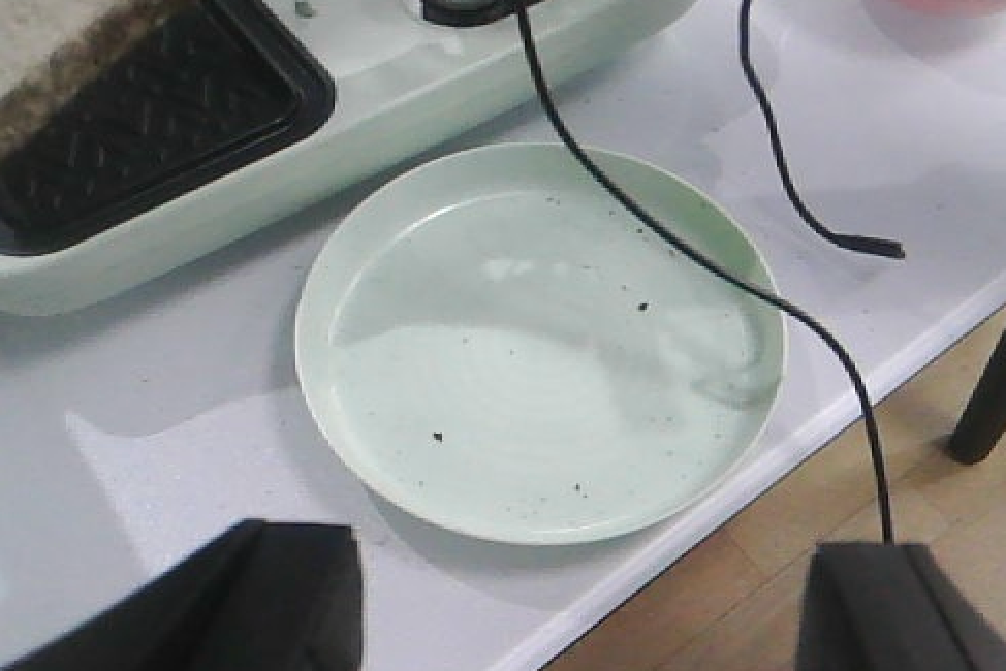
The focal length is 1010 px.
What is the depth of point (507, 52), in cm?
41.2
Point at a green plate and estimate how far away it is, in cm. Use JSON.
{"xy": [521, 368], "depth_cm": 39.5}
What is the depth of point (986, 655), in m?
0.09
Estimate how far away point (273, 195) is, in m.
0.39
